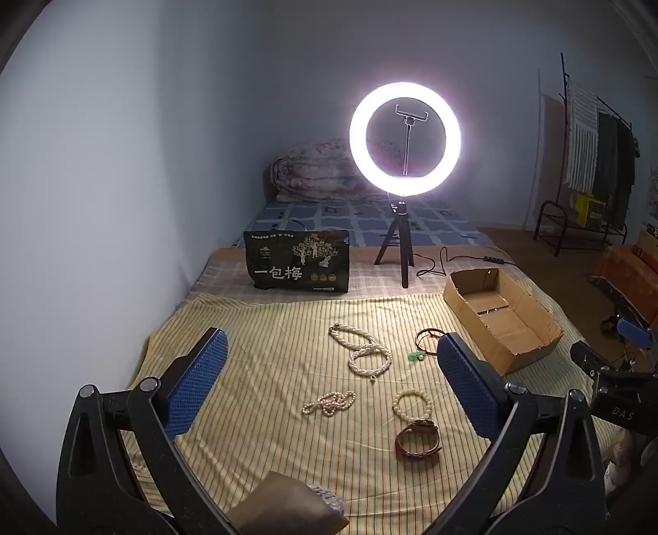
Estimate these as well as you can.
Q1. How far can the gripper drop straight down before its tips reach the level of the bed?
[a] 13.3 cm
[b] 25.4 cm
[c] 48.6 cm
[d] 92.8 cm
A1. b

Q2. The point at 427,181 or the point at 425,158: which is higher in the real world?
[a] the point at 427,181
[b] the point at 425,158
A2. b

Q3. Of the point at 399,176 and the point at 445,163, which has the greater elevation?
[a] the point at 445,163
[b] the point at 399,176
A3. a

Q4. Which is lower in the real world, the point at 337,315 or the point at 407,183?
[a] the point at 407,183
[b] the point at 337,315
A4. b

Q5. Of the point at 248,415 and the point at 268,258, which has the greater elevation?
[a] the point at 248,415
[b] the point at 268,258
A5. b

